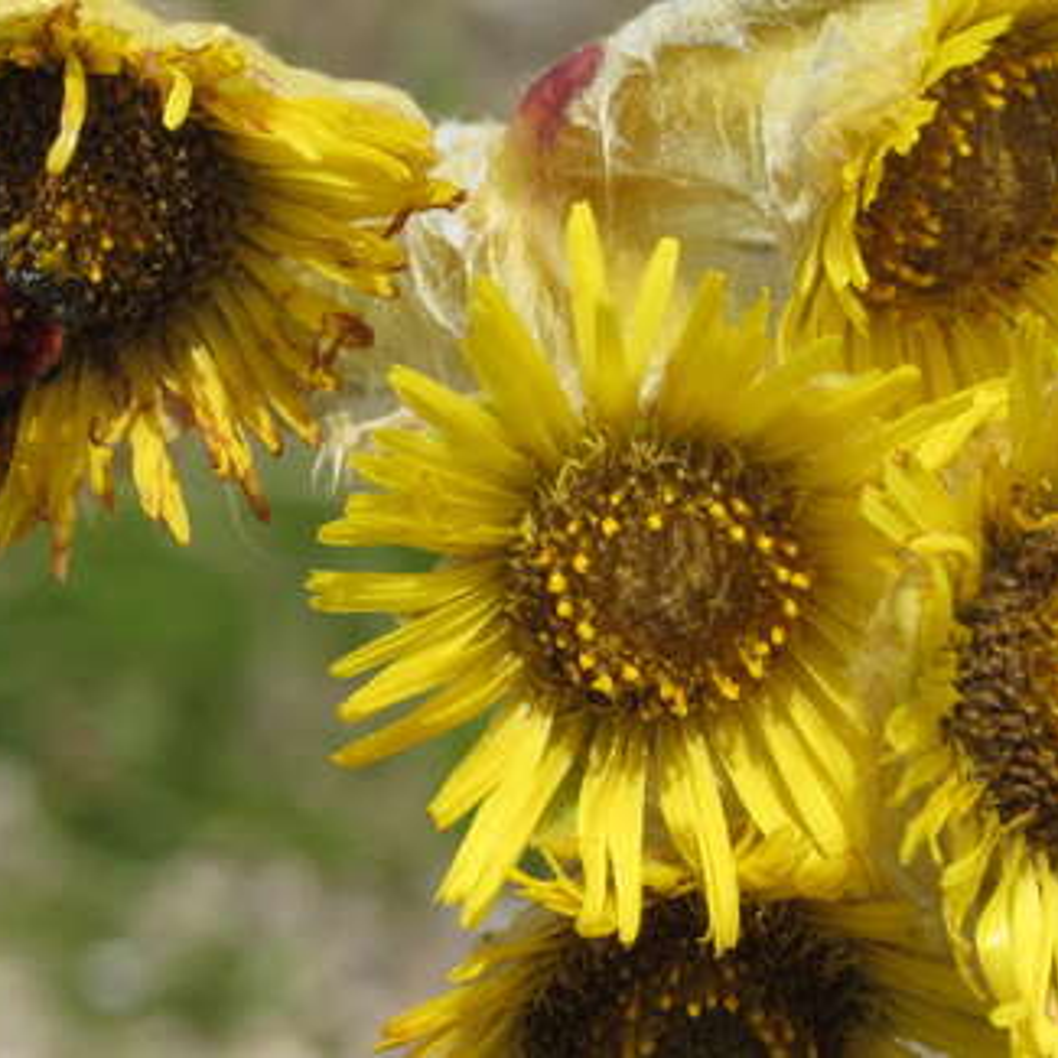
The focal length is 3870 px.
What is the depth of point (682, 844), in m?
0.23
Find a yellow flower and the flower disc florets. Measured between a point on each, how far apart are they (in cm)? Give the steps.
Yellow flower: pixel (629, 584), depth ≈ 24.7 cm
Flower disc florets: pixel (701, 991), depth ≈ 24.6 cm
Offset across the image ≈ 2.6 cm
Depth offset = 24.7 - 24.6 = 0.1 cm
Total distance = √(offset across the image² + depth offset²) = √(2.6² + 0.1²) = 2.6 cm
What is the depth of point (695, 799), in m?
0.23
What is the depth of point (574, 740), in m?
0.24
